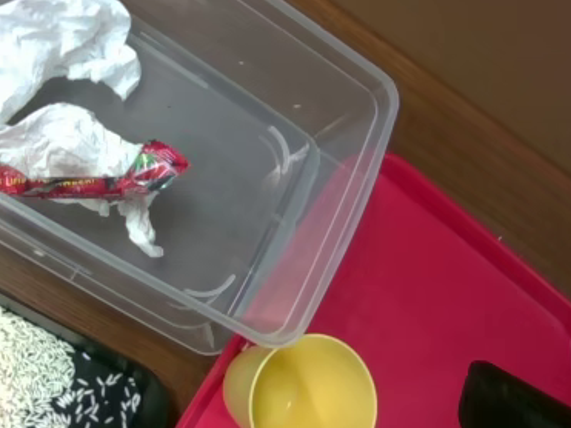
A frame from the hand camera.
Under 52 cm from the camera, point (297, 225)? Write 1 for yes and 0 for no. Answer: 1
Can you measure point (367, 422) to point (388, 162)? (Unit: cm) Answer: 21.4 cm
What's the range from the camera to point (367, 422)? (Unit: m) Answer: 0.292 m
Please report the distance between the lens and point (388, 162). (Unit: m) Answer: 0.428 m
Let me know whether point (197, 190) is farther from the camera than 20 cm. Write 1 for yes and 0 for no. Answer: 1
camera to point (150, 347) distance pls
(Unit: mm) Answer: 325 mm
